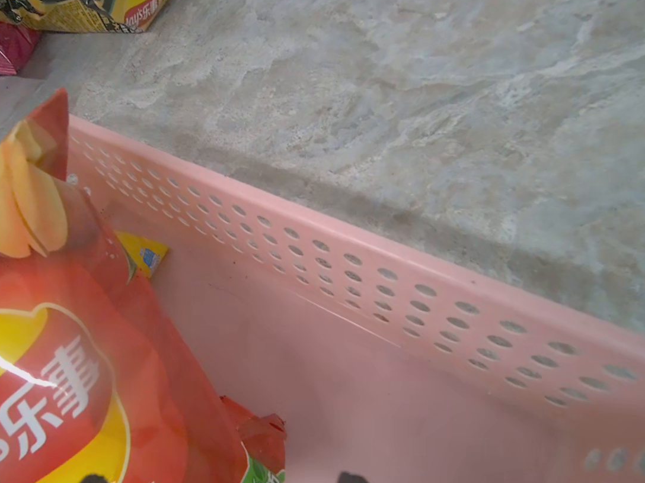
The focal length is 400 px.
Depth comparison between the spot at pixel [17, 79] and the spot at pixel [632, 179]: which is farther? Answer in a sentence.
The spot at pixel [17, 79] is further away.
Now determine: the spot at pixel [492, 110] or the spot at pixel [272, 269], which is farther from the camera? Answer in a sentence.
The spot at pixel [492, 110] is the farther one.
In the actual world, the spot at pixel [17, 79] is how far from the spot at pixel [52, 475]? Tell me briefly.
Best guess: 45.4cm.
